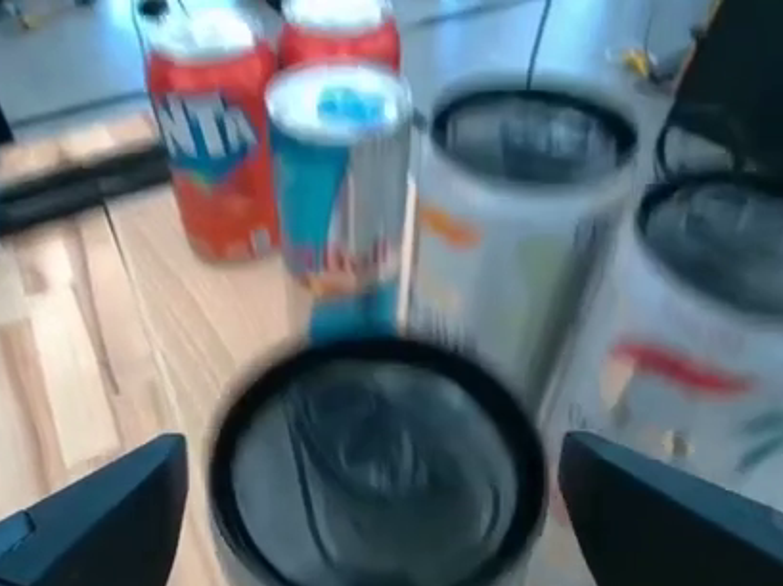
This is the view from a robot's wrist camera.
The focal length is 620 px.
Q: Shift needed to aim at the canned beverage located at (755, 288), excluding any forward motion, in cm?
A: Right: 7.7 centimeters / up: 2.4 centimeters
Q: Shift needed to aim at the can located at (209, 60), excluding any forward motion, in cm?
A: Left: 6.2 centimeters / up: 8.0 centimeters
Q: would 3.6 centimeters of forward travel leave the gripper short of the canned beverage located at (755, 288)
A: No
